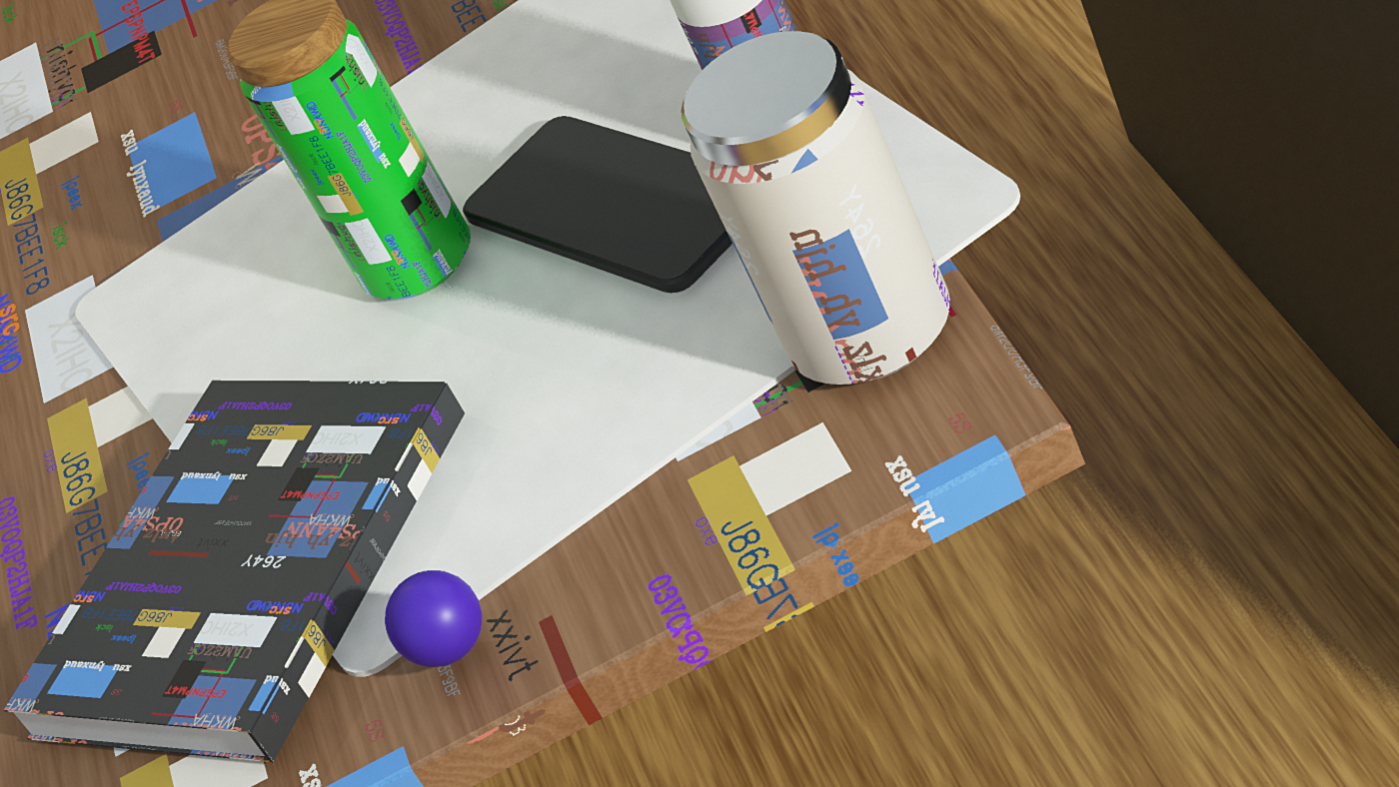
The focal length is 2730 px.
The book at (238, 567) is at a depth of 1.19 m.
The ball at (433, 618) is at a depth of 1.10 m.
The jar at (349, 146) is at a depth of 1.26 m.
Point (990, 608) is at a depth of 2.04 m.
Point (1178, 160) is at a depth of 2.22 m.
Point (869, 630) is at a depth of 2.07 m.
